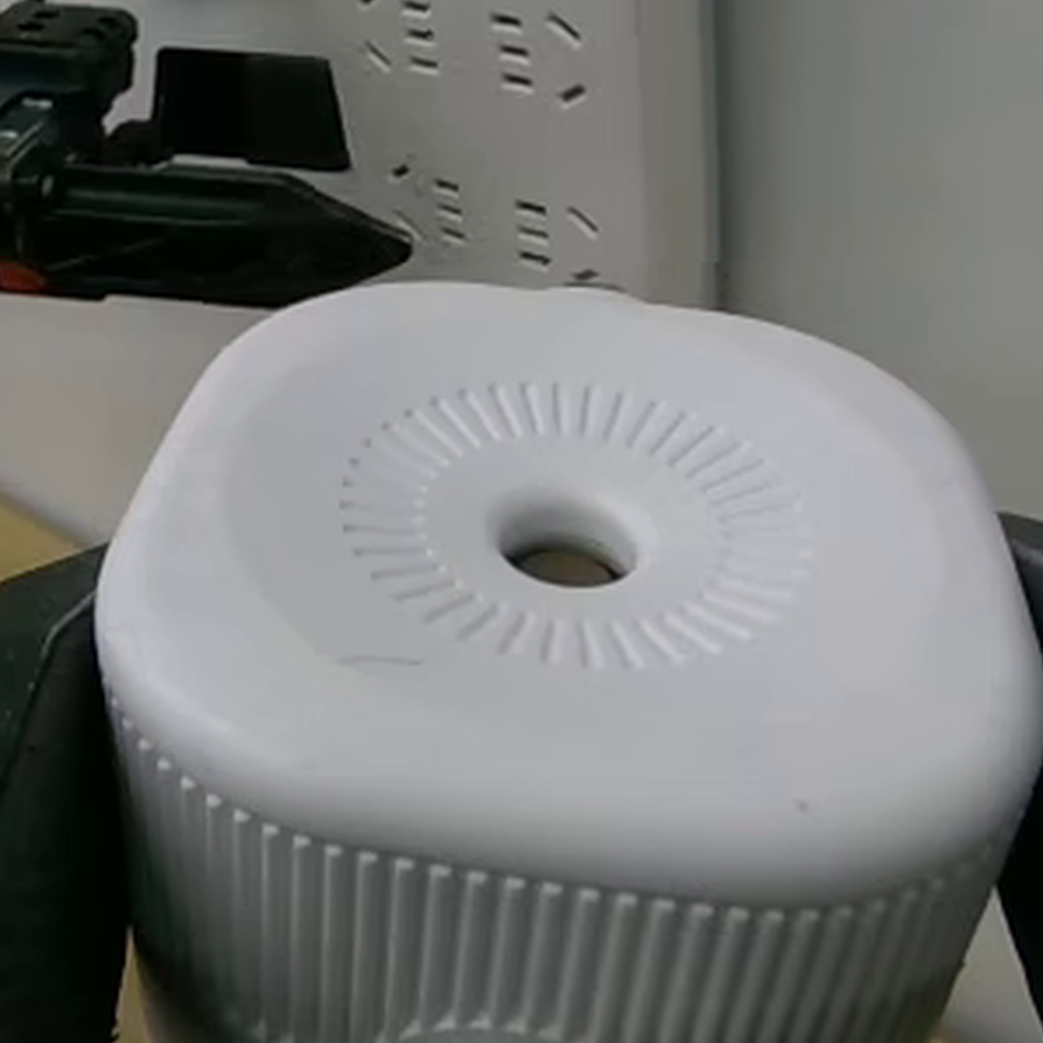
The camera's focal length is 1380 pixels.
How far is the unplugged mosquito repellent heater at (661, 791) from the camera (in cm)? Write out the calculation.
Real span: about 4.8 cm
Endpoints: (107, 681), (1003, 860)
Apparent span = sqrt((1003 - 107)^2 + (860 - 681)^2) = 914 px
Distance = focal length * real span / apparent span = 1380 * 4.8 / 914 = 7.2 cm
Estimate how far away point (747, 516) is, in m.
0.089
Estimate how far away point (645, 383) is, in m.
0.101
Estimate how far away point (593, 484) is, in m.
0.093
